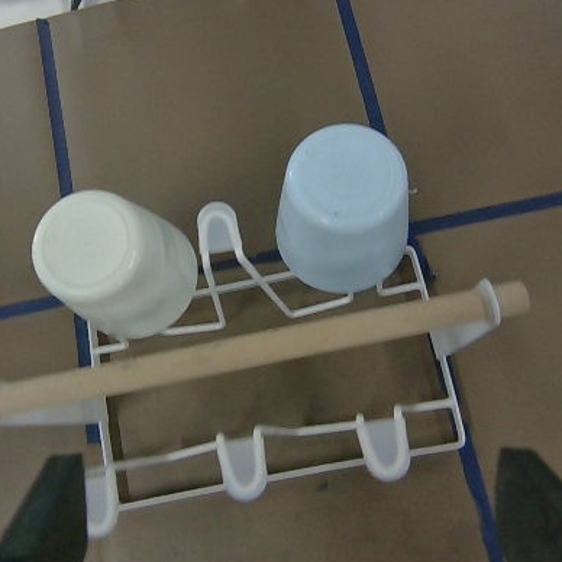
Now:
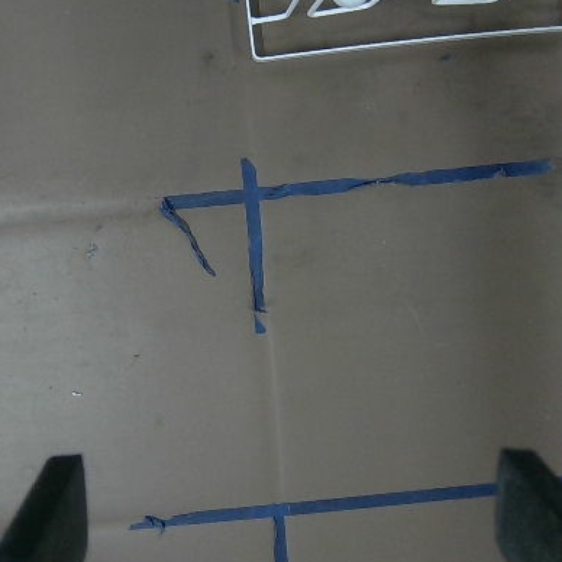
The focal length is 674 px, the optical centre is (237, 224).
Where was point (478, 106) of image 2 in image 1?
[368, 540]
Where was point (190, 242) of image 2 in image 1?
out of view
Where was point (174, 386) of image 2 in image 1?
out of view
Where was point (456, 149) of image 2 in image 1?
out of view
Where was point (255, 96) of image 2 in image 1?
[123, 545]
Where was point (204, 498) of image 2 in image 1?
out of view
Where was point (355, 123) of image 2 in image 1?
out of view
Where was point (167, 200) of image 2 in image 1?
out of view
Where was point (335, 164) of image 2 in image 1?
out of view
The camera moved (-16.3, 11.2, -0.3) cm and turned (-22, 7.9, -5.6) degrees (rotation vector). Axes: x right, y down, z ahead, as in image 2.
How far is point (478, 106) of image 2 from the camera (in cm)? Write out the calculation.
In image 1: (368, 540)
Lens distortion: small
Without the rotation = (368, 540) rotated by (22, -7.9, 5.6) degrees = (249, 264)
Shift in x = 249 - 478 = -229 px
Pixels from centre = 249 - 237 = 12 px
Depth = (focal length × move right - pixels from centre × move ahead) / shift = (674 × (-16.3) - 12 × (-0.3)) / (-229) = (-10986.2 - (-3.6)) / (-229) = -10982.6 / (-229) = 48.0 cm
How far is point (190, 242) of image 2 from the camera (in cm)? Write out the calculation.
In image 1: out of view, so can't triangulate
Depth ≈ 48.6 cm
